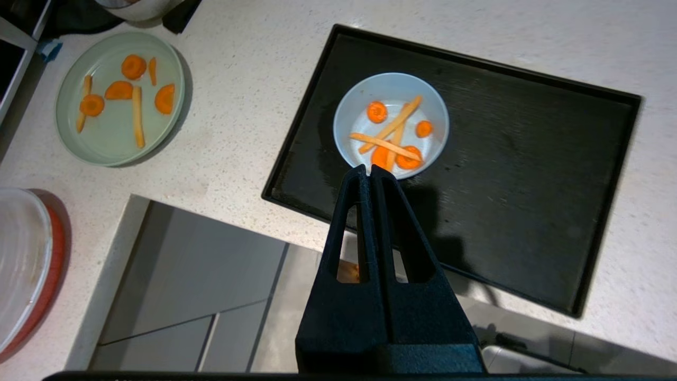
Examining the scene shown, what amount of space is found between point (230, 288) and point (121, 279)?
376 millimetres

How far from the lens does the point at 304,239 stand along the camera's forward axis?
410mm

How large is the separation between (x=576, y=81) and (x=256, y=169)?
38.6cm

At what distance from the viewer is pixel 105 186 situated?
46.9cm

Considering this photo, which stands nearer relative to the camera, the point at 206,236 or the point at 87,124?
the point at 87,124

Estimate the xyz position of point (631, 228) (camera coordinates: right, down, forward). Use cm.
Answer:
(30.9, 3.4, 35.9)

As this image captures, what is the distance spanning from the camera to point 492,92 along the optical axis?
1.310 ft

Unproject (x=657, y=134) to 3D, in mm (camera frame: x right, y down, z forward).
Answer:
(348, -68, 371)

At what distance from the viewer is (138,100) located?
0.479 metres

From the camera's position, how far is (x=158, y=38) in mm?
467

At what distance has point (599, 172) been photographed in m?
0.363

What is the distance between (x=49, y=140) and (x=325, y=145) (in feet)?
1.358

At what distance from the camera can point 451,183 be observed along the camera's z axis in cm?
39.0

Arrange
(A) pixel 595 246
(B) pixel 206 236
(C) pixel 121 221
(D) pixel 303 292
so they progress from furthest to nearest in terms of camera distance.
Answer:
(D) pixel 303 292
(B) pixel 206 236
(C) pixel 121 221
(A) pixel 595 246

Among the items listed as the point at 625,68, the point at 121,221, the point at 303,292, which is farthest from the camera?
the point at 303,292

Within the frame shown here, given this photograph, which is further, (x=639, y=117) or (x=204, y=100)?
(x=204, y=100)

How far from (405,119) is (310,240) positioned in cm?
18.0

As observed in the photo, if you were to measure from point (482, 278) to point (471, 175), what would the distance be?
114 millimetres

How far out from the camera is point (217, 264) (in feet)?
2.526

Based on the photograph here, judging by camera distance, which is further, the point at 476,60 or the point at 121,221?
the point at 121,221

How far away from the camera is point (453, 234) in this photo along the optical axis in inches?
14.83

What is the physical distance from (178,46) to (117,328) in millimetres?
437

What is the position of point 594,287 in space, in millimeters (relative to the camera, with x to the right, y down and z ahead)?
(266, 95, 354)
